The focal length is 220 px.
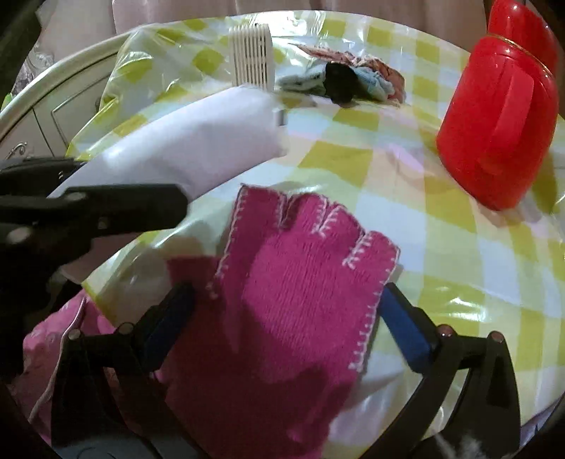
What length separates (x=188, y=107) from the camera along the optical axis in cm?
7.5

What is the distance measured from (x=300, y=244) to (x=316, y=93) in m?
0.284

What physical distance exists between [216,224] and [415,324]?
12.3 cm

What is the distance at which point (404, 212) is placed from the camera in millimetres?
138

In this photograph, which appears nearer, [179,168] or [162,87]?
[179,168]

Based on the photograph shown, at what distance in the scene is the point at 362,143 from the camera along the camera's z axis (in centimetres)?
19.4

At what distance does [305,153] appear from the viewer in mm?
180

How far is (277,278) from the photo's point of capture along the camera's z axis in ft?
0.332

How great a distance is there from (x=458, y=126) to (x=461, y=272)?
14.2 cm

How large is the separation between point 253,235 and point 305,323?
51mm

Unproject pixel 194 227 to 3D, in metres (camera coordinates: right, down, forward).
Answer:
(-0.059, 0.003, 0.134)

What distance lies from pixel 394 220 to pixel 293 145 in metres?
0.111

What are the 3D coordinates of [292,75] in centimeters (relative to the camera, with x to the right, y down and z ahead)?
(1.2, -22.8, 27.8)

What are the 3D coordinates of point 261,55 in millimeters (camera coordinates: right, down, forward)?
(-28, -201, 200)

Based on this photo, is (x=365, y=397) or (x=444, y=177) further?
(x=444, y=177)

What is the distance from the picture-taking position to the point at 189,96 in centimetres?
31.5

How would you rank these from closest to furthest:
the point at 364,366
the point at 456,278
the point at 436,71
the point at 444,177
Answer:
the point at 364,366 < the point at 456,278 < the point at 444,177 < the point at 436,71

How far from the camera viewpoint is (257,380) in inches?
3.00

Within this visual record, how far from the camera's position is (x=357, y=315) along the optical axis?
91 mm

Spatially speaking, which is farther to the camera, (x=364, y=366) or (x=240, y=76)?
(x=240, y=76)

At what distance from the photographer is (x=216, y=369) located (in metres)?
0.079

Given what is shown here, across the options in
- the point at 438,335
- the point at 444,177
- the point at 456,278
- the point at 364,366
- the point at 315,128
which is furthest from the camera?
the point at 315,128
